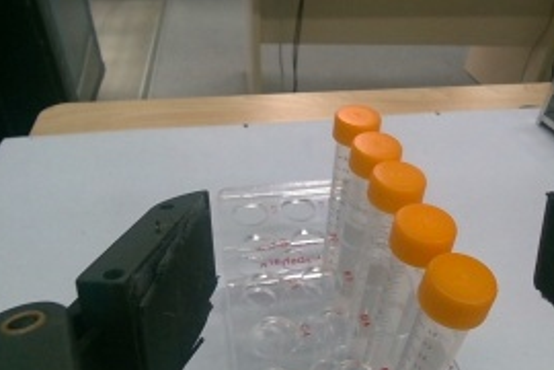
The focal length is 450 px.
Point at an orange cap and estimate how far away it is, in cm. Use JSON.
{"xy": [421, 237], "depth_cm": 14.1}
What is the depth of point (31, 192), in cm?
32.1
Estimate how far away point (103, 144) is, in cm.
37.5
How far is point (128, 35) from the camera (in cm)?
241.2
